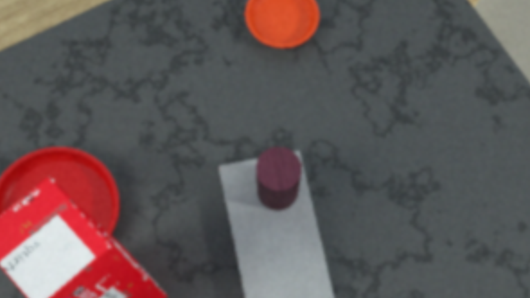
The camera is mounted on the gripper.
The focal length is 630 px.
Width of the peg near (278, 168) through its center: 30 millimeters
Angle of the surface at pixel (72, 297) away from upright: 0°
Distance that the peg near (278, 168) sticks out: 47 millimeters
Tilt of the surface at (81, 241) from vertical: 90°
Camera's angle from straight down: 21°
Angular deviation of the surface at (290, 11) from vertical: 90°
